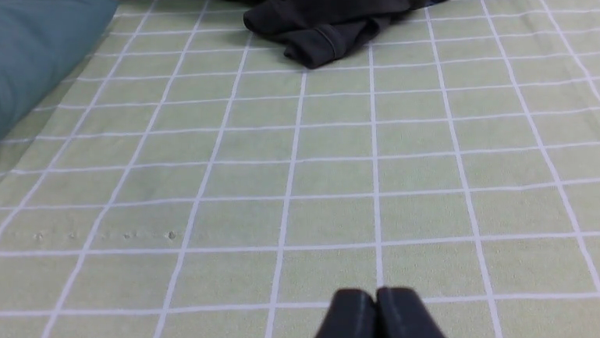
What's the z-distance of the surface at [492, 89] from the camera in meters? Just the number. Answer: 0.447
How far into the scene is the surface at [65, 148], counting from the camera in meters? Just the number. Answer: 0.438
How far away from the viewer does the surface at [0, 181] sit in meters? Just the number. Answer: 0.417
